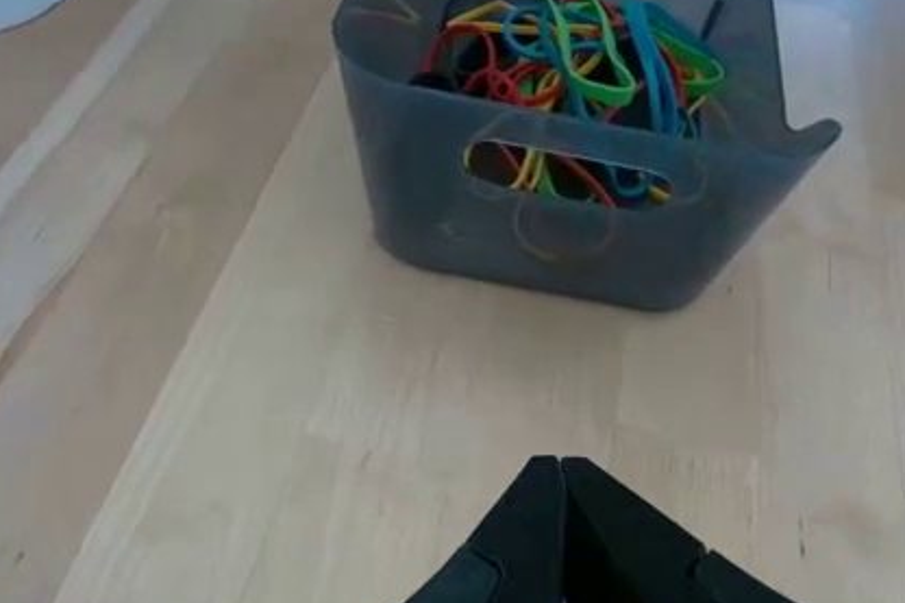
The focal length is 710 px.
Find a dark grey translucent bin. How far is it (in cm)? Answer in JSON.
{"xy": [462, 227], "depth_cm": 22.1}
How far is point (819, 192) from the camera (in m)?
0.288
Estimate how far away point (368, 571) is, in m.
0.194
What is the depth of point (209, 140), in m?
0.271
